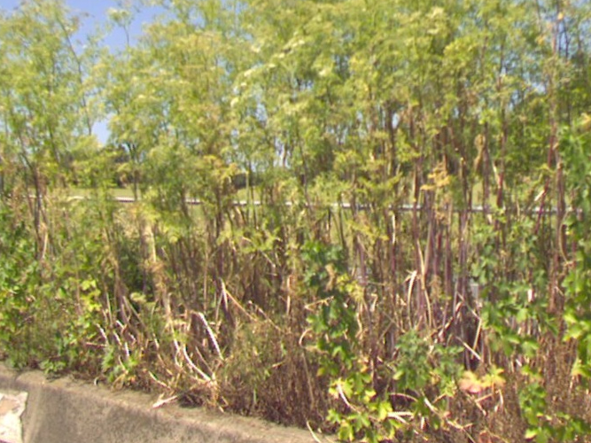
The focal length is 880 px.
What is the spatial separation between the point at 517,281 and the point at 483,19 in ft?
4.27

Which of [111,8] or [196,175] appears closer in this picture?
[196,175]

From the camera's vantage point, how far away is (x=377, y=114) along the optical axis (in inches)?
106

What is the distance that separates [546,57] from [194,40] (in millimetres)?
1333

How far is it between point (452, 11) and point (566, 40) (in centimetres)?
46

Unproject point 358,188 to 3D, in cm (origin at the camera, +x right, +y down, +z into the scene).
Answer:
(21, -11, 292)

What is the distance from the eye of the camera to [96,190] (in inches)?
157

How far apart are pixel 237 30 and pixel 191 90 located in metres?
0.82

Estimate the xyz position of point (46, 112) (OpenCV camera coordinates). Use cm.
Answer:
(-113, -48, 400)

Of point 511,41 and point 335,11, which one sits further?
point 335,11

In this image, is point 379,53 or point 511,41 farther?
point 379,53

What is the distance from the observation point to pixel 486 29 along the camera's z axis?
2.52 m

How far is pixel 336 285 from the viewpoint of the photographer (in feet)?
12.5

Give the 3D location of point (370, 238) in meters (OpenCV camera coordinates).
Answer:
(0.24, 0.05, 2.88)

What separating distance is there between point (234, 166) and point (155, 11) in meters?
1.08

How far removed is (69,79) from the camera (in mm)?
4354

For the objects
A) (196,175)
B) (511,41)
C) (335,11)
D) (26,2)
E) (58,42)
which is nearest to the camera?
(511,41)

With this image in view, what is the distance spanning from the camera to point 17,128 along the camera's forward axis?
405 centimetres

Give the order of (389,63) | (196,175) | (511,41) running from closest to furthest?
(511,41), (389,63), (196,175)

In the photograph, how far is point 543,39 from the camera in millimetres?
2865

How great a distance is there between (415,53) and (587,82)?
580 millimetres

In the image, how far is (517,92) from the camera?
8.26 feet

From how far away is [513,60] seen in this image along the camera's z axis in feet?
9.76
